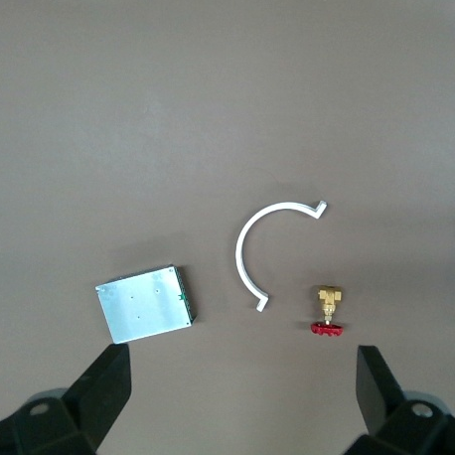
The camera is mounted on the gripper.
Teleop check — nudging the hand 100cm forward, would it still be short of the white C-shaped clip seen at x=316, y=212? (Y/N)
N.
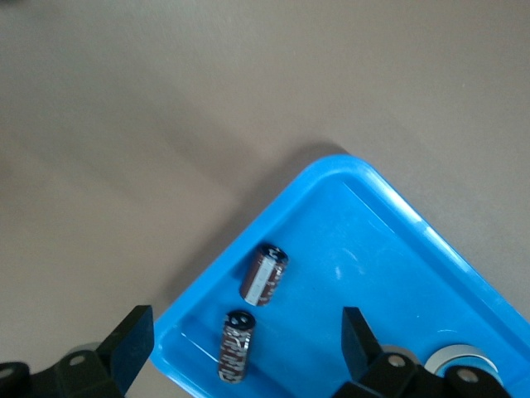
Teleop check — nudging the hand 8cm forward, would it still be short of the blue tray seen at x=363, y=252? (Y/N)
Y.
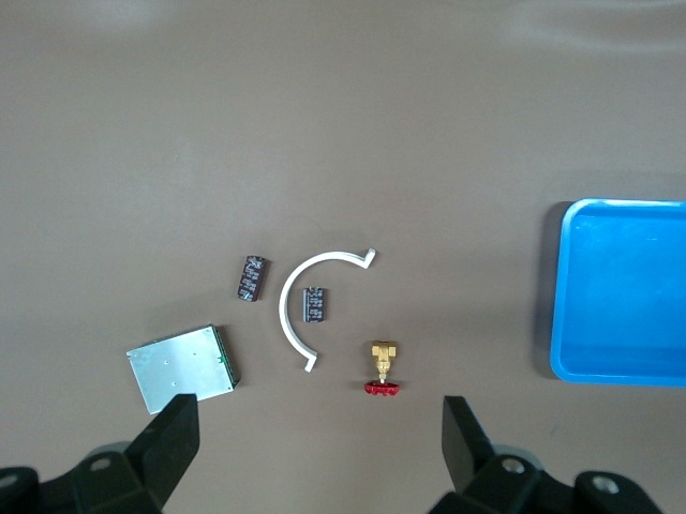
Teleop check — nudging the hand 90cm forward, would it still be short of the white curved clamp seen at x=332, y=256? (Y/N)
N.
